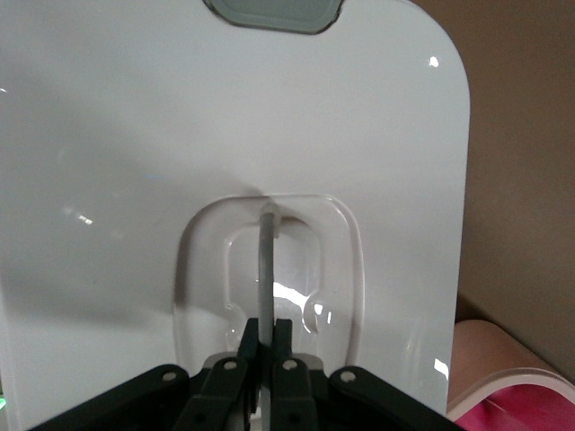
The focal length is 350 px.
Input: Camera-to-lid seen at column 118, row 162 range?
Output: 16.5 centimeters
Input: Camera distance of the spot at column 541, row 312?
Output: 45.7 centimeters
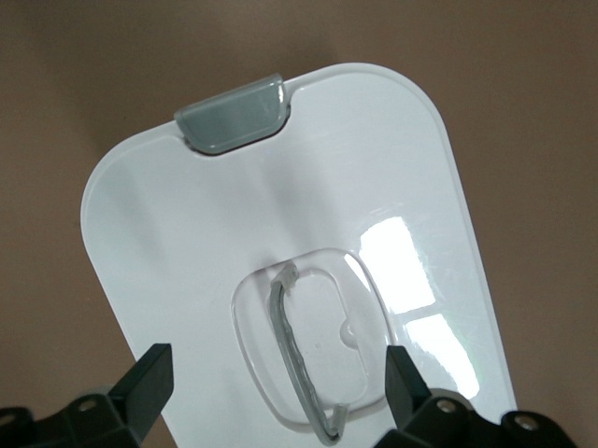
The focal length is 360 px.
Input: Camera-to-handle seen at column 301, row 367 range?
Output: 24.0 centimeters
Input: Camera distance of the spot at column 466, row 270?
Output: 23.2 centimeters
